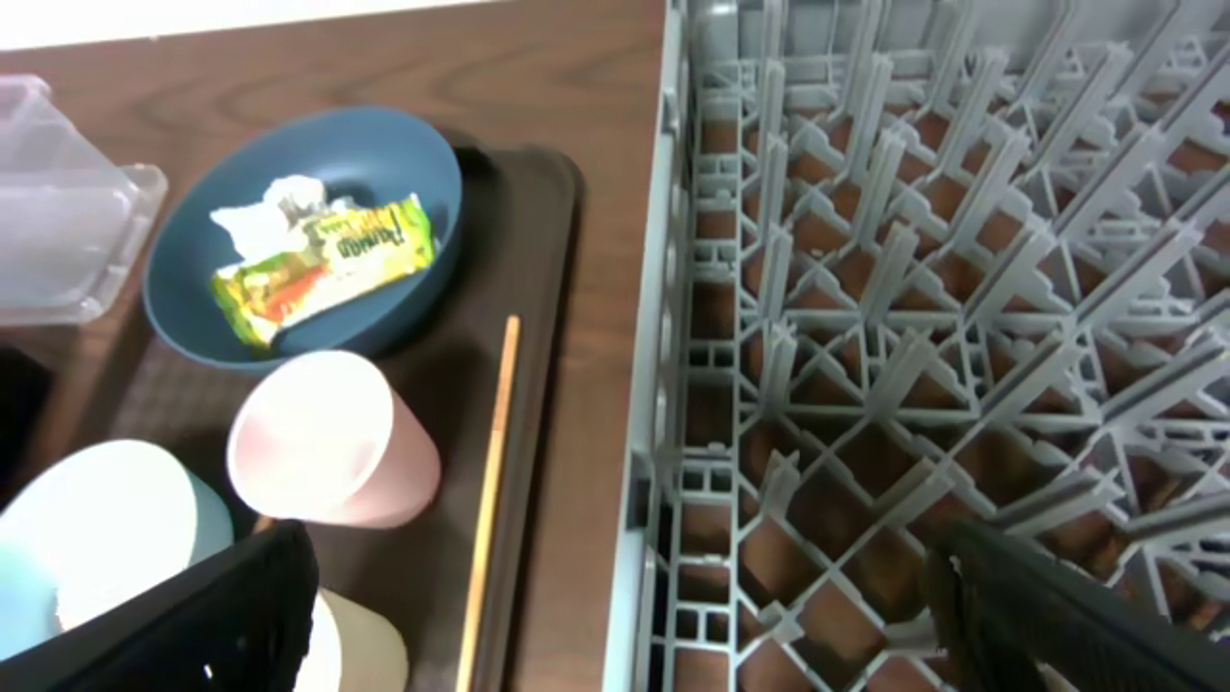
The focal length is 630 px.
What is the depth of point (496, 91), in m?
0.484
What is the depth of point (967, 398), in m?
0.305
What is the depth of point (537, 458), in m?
0.343
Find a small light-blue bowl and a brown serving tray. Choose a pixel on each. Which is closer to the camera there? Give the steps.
Small light-blue bowl: pixel (377, 154), depth ~ 42.8 cm
Brown serving tray: pixel (398, 568), depth ~ 32.5 cm
Comparison: 32.5 < 42.8
Closer: brown serving tray
